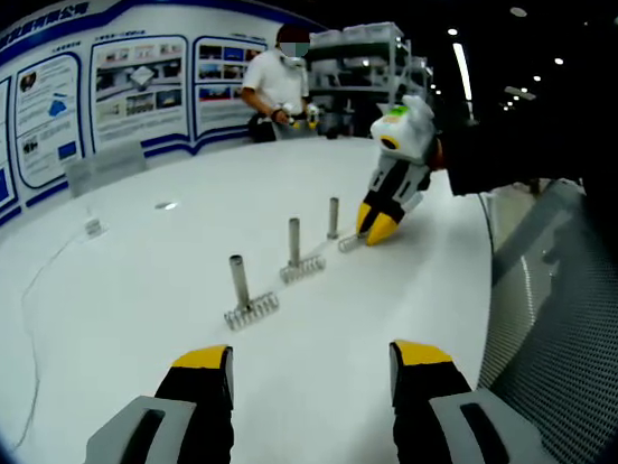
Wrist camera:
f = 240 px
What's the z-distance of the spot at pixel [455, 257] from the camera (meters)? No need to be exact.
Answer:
0.30 meters
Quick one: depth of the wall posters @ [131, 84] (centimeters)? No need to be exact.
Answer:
129 centimeters
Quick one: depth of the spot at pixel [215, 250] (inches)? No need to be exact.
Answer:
12 inches
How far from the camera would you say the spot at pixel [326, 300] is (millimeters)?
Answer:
230 millimeters
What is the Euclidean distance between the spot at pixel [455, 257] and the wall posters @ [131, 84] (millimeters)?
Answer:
2357 millimeters
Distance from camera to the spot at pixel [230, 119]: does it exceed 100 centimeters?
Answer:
Yes
